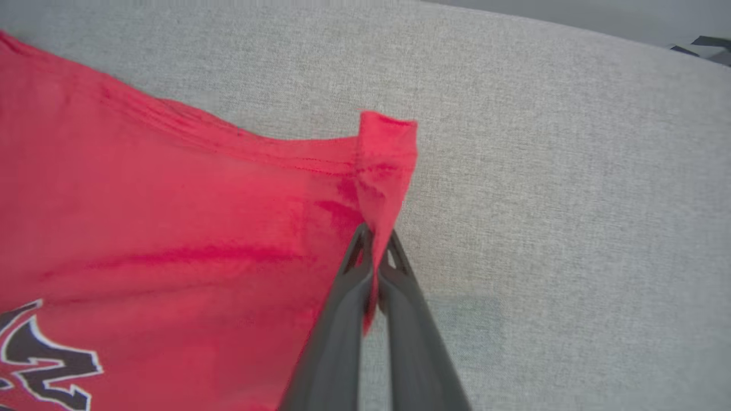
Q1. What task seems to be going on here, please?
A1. Handling or folding a red cloth item

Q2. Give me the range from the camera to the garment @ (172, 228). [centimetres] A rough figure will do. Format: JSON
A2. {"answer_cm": 15}

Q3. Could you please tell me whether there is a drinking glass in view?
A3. No, there isn't.

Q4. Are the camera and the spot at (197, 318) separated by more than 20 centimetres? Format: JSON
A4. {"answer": false}

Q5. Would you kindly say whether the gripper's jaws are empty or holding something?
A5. The jaws are closed on a pinch of red fabric.

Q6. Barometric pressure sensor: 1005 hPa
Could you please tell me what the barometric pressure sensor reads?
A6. 1005 hPa

